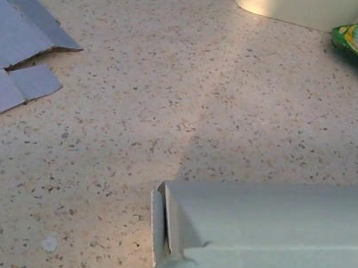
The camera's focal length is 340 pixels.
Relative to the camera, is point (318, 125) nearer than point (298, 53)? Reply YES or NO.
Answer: YES
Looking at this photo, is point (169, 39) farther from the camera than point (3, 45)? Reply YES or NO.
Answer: YES
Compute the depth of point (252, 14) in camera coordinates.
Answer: 34 cm
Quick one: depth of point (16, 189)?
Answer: 18 cm
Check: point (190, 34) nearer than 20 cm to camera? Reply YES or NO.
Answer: NO
